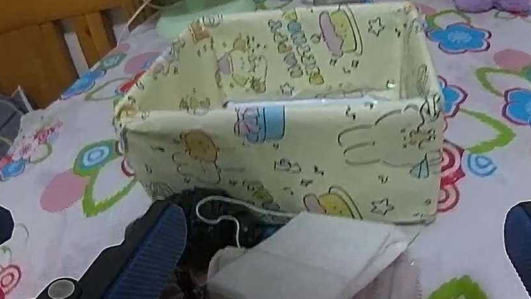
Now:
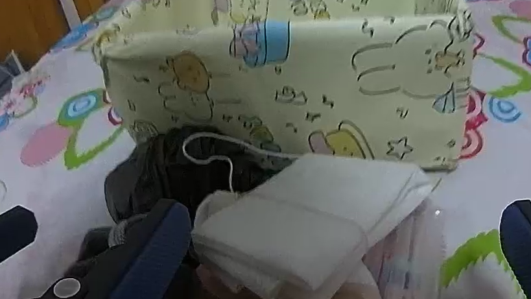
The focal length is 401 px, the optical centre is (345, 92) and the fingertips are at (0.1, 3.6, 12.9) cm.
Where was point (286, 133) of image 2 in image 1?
[284, 195]
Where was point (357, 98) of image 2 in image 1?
[344, 168]
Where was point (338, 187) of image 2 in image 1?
[327, 244]
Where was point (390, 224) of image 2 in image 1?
[371, 274]
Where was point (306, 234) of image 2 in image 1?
[300, 284]
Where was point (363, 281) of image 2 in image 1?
out of view
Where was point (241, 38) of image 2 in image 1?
[244, 120]
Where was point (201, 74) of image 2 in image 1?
[210, 148]
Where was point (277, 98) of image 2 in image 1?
[275, 167]
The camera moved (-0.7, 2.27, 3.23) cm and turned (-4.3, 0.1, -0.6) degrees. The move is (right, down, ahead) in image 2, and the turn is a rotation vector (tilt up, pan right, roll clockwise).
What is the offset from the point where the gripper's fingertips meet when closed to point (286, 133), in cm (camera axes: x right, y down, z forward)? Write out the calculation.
Match in image 1: (284, 195)
Lens distortion: too large to triangulate
Estimated depth ≈ 20.6 cm
Right of the camera = (x - centre x) × depth / focal length = (286 - 345) × 20.6 / 401 = -3.0 cm
Down from the camera = (y - centre y) × depth / focal length = (133 - 92) × 20.6 / 401 = 2.1 cm
From the fingertips = (right, down, depth) - fingertips = (-3.0, 2.1, 20.6) - (0.1, 3.6, 12.9) = (-3.1, -1.5, 7.7) cm
Would closing now pinch that exact spot? no
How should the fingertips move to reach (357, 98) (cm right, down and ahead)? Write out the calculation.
Match in image 1: (344, 168)
Lens distortion: small
With the camera's turn undone = (344, 168) rotated by (4.3, -0.1, 0.6) degrees = (343, 137)
Shift in y = 137 - 98 = 39 px
Pixels from centre = 137 - 92 = 45 px
Depth = (focal length × move down - pixels from centre × move ahead) / shift = (401 × 2.27 - 45 × 3.23) / 39 = (910.27 - 145.35) / 39 = 764.92 / 39 = 19.6 cm
Right of the camera = (x - centre x) × depth / focal length = (357 - 345) × 19.6 / 401 = 0.6 cm
Down from the camera = (y - centre y) × depth / focal length = (98 - 92) × 19.6 / 401 = 0.3 cm
From the fingertips = (right, down, depth) - fingertips = (0.6, 0.3, 19.6) - (0.1, 3.6, 12.9) = (0.5, -3.3, 6.7) cm
Would closing now pinch that exact spot? no
